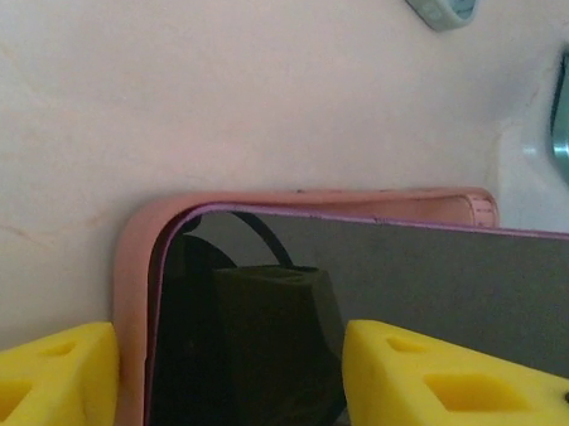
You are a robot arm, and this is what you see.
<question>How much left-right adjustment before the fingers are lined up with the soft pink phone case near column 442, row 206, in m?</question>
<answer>right: 0.076 m</answer>
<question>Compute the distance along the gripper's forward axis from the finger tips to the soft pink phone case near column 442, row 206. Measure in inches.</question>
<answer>about 3.2 in</answer>
